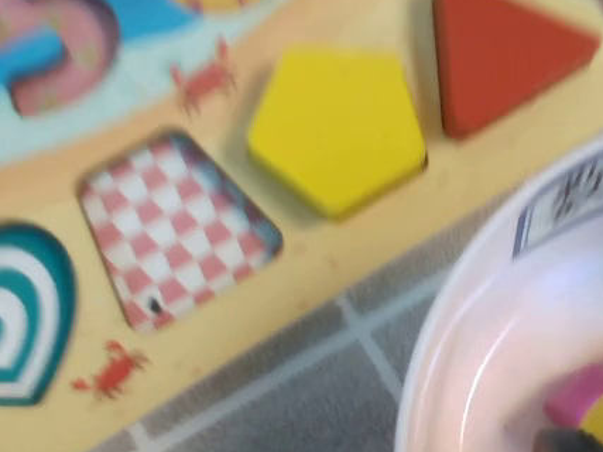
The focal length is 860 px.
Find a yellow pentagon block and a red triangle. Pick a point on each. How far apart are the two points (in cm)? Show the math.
Yellow pentagon block: pixel (336, 132), depth ≈ 17.4 cm
Red triangle: pixel (503, 50), depth ≈ 18.3 cm
Difference across the image ≈ 4.0 cm
Depth difference = 18.3 - 17.4 = 0.9 cm
Total distance = √(difference across the image² + depth difference²) = √(4.0² + 0.9²) = 4.1 cm
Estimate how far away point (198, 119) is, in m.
0.179
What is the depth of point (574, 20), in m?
0.189
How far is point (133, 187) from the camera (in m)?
0.178
